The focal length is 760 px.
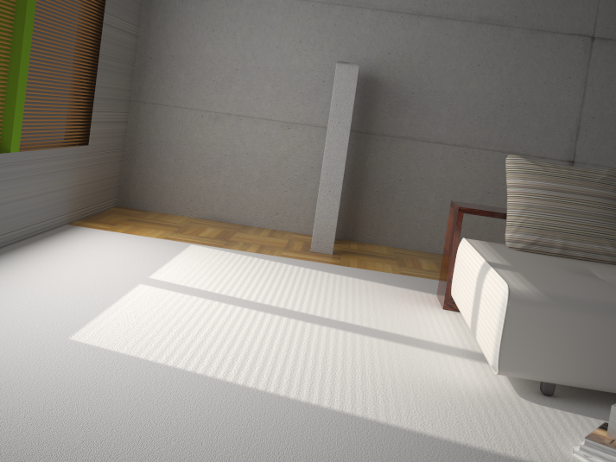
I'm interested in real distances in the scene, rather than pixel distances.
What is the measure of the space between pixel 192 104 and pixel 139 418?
5.13 m

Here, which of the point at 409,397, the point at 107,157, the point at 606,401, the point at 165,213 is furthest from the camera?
the point at 165,213

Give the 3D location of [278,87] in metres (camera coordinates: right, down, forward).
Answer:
(-0.29, -1.43, 7.53)

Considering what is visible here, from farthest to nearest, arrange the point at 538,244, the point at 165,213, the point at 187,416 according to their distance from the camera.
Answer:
the point at 165,213
the point at 538,244
the point at 187,416

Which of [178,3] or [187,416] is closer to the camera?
[187,416]

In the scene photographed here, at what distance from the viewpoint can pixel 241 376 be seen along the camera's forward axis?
3481mm

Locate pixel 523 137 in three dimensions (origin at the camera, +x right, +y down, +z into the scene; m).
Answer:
(2.12, -0.91, 7.46)

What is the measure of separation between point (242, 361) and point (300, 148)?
419 cm

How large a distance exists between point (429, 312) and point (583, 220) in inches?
45.5

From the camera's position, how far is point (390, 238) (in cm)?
768

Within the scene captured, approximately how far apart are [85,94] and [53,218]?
3.88ft

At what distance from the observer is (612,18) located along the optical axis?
7241mm

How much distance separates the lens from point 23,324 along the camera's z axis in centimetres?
375

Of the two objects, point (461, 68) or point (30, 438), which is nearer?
point (30, 438)

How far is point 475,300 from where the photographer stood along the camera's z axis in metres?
4.32

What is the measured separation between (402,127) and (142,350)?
4.53m

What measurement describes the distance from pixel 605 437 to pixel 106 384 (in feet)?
6.56

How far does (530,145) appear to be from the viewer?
24.5 feet

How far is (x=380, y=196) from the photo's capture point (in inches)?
300

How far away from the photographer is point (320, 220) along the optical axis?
6.73 meters

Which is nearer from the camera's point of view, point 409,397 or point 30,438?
point 30,438

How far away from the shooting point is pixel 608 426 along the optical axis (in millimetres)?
3110

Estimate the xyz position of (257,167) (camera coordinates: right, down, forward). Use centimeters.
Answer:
(-50, -64, 766)
